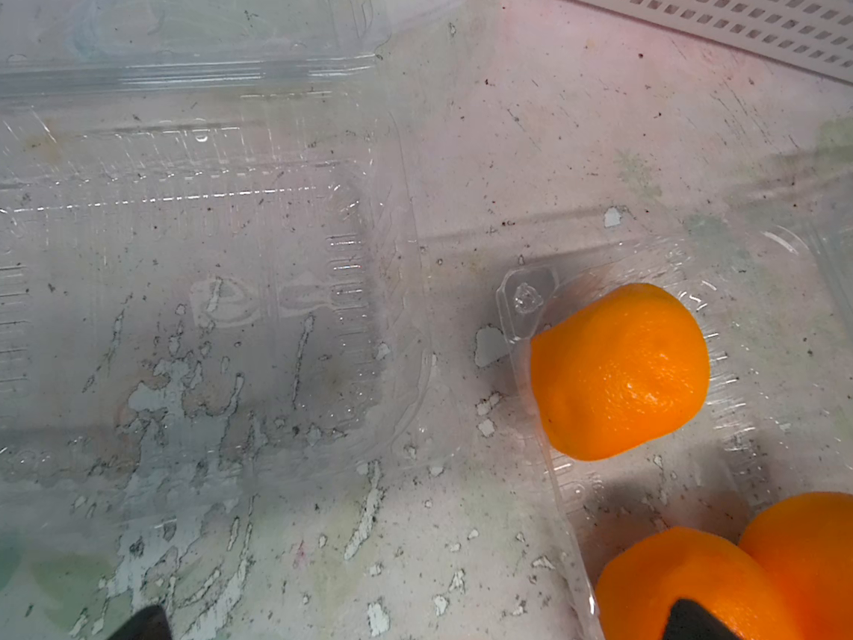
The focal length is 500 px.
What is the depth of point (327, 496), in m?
0.222
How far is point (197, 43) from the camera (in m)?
0.261
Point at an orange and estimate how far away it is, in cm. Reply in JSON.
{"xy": [621, 362], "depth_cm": 18.8}
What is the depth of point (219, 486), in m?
0.216
